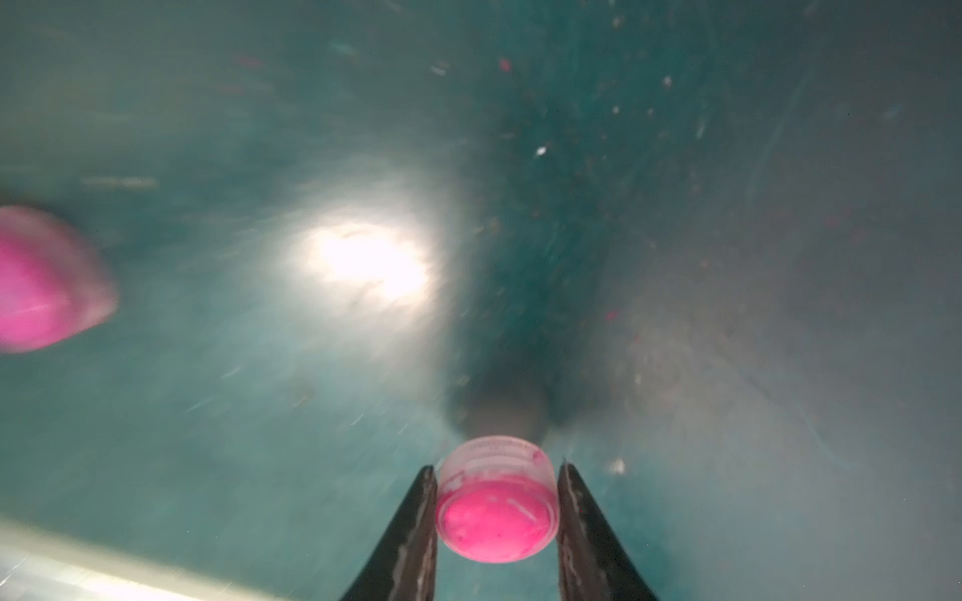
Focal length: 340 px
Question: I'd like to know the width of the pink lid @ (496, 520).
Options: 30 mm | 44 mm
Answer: 30 mm

